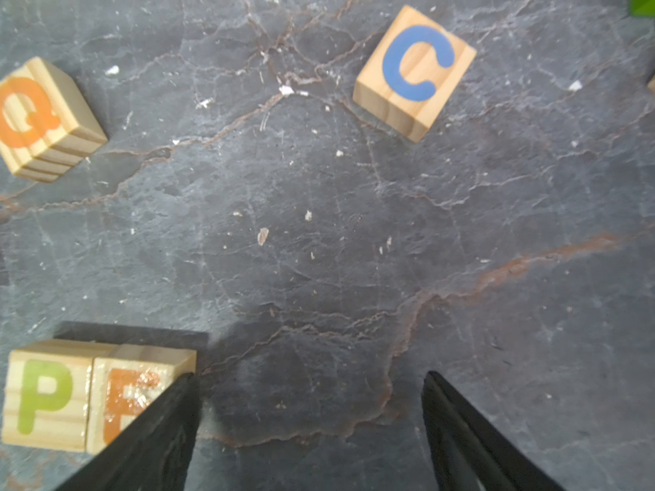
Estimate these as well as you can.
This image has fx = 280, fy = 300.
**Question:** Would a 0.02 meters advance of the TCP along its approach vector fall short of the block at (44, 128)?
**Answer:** Yes

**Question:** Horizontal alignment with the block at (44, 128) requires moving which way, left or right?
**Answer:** Left

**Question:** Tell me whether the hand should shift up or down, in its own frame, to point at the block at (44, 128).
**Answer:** Up

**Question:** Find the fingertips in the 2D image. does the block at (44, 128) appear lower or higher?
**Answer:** Higher

